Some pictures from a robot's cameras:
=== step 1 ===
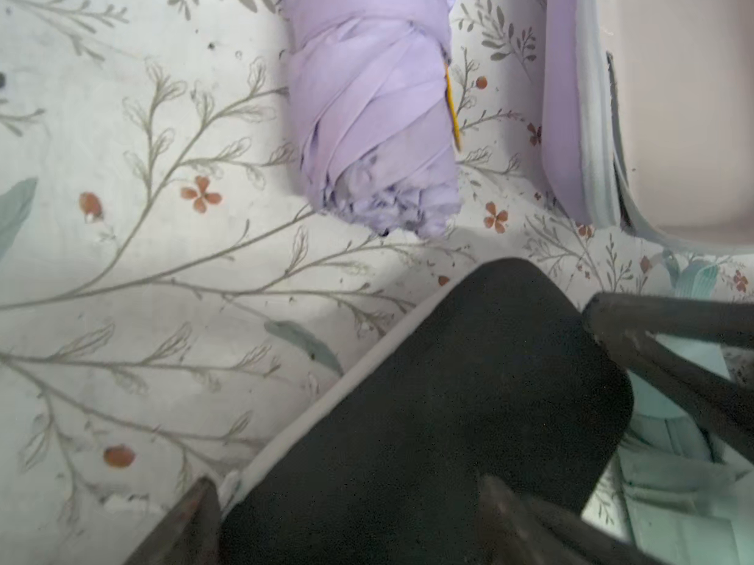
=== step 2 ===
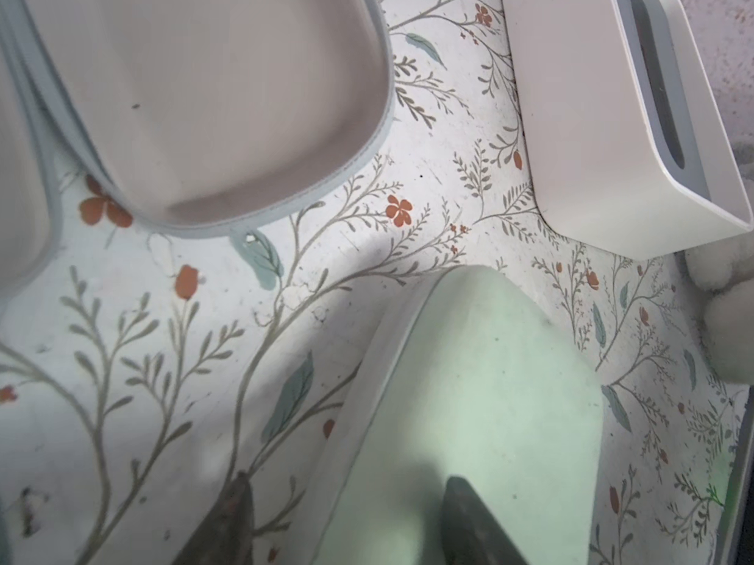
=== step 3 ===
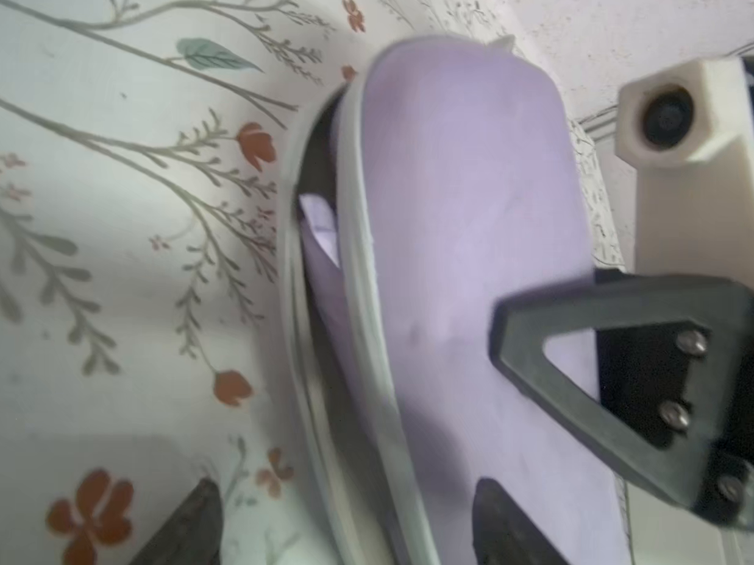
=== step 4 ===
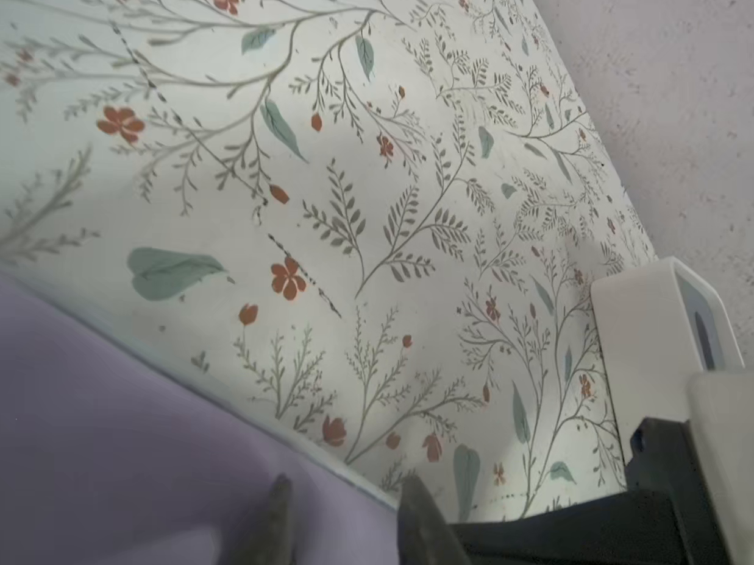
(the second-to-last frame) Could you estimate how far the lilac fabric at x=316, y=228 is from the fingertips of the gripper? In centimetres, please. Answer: 6.3 centimeters
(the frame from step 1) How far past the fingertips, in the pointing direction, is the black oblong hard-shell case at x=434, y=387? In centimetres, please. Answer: 4.5 centimeters
